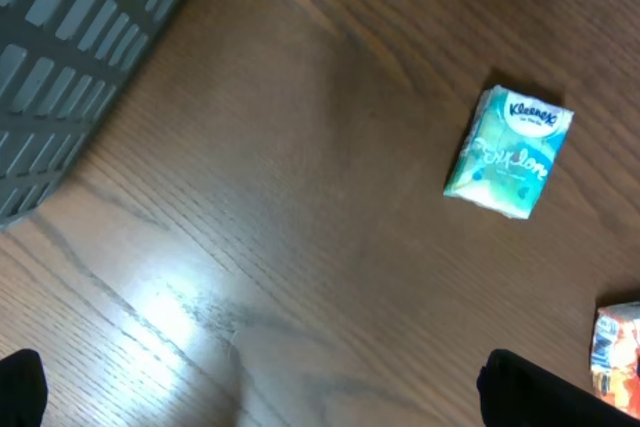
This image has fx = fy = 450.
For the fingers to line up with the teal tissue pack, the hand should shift 16.5 centimeters to the right.
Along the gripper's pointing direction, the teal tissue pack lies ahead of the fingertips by 20.7 centimeters.
